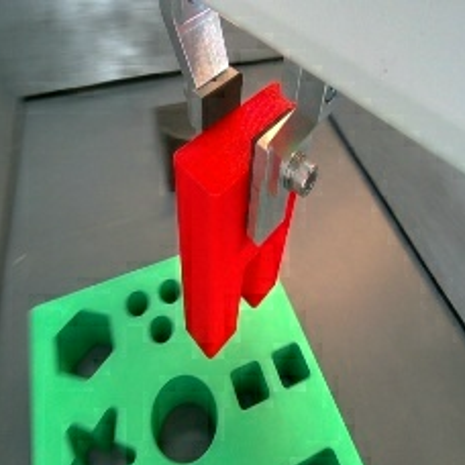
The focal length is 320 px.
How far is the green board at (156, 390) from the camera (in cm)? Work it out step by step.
Actual size: about 24.1 cm
Edges: (33, 390), (327, 390)
Apparent size = 327 - 33 = 294 px
Depth = focal length * actual size / apparent size = 320 * 24.1 / 294 = 26.2 cm
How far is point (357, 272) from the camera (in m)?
0.387
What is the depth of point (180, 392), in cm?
28.6
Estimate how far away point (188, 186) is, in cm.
12.5
